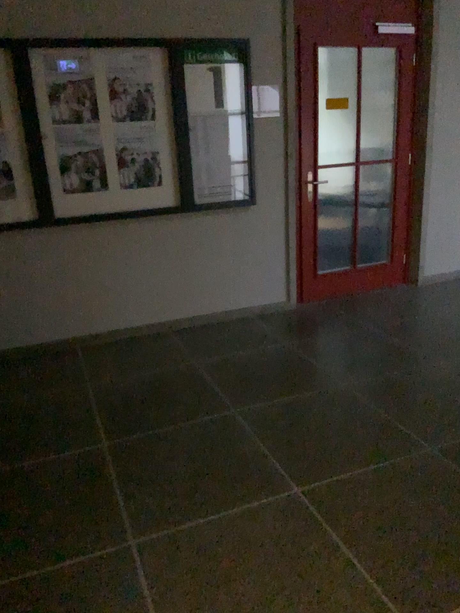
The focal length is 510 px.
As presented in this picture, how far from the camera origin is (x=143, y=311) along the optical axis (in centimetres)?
383

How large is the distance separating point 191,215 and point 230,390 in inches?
56.8

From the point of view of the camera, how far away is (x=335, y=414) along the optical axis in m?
2.62

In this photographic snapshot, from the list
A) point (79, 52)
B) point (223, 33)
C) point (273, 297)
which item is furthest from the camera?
point (273, 297)

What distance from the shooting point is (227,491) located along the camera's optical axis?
2092 millimetres

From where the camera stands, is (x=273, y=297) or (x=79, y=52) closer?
(x=79, y=52)

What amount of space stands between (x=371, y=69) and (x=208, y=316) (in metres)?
2.35

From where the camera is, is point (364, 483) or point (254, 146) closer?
point (364, 483)

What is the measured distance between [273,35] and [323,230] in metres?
1.53

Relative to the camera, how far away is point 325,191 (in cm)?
422

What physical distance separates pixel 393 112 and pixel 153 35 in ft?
6.80

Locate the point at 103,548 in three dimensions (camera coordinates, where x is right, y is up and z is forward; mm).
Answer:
(-448, -885, 1823)

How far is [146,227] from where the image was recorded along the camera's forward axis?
3678 millimetres

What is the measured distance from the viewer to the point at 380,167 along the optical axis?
14.3 ft

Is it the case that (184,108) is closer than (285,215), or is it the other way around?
(184,108)

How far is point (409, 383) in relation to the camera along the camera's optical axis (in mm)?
2879

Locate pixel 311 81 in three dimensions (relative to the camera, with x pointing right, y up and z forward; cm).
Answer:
(62, 165, 388)

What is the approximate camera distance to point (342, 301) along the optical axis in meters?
4.32

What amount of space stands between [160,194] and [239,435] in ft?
6.28

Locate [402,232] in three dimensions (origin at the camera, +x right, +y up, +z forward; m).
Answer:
(1.52, 0.59, 4.50)

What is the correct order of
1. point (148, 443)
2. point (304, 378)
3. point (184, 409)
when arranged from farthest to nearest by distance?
point (304, 378), point (184, 409), point (148, 443)

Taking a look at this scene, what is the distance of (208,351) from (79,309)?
0.99m

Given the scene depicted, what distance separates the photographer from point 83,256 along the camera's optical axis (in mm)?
3568
